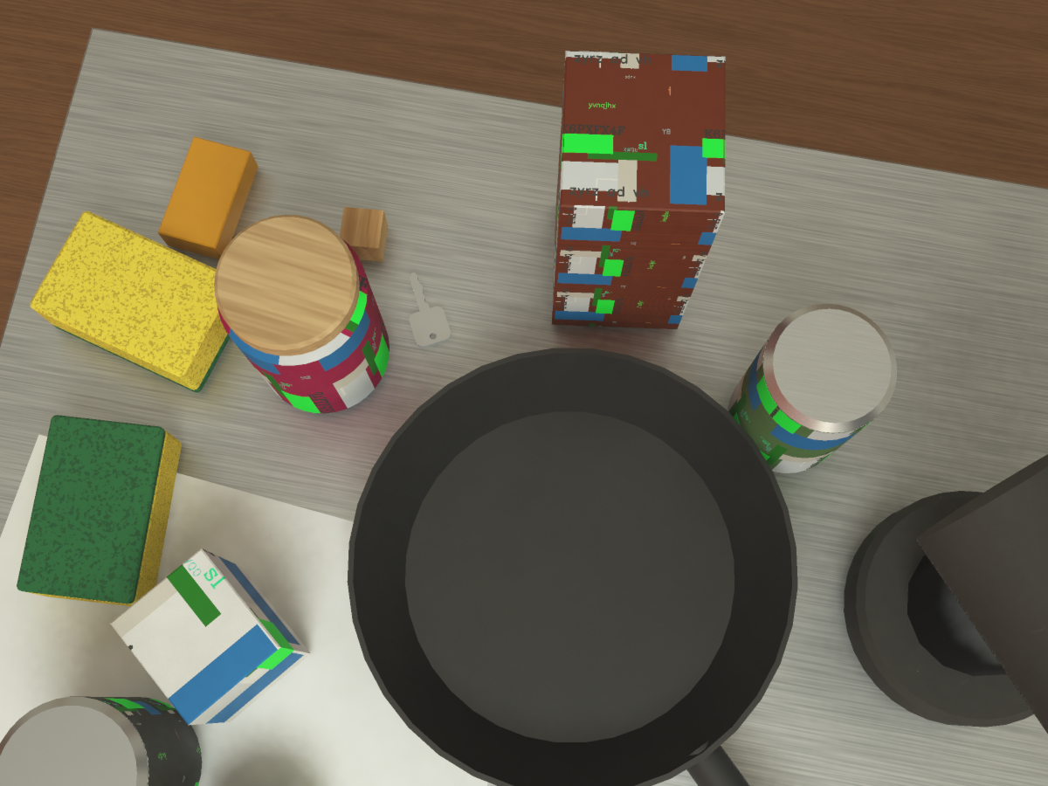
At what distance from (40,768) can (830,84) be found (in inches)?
56.65

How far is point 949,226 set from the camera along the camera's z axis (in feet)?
2.52

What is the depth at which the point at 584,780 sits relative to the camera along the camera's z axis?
65.9 cm

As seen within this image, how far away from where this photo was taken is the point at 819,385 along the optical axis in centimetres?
61.9

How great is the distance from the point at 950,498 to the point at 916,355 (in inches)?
3.83

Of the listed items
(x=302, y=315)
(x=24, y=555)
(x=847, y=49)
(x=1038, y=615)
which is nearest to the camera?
(x=1038, y=615)

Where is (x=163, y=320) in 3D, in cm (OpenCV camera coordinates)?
(-20.2, -4.1, 71.2)

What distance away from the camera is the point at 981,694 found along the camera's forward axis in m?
0.67

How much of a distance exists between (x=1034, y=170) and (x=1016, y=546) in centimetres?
132.8

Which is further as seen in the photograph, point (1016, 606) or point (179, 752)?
point (179, 752)

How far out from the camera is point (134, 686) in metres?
0.70

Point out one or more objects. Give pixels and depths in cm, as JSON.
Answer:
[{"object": "box", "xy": [210, 639], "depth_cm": 62.0}, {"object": "key", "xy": [427, 319], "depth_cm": 75.1}]

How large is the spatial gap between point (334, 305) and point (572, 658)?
0.788ft

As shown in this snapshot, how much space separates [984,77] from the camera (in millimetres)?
1732

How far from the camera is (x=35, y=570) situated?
679 millimetres

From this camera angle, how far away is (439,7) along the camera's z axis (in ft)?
5.77

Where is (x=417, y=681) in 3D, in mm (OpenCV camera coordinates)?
(-57, 156, 684)

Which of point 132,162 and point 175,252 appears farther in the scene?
point 132,162
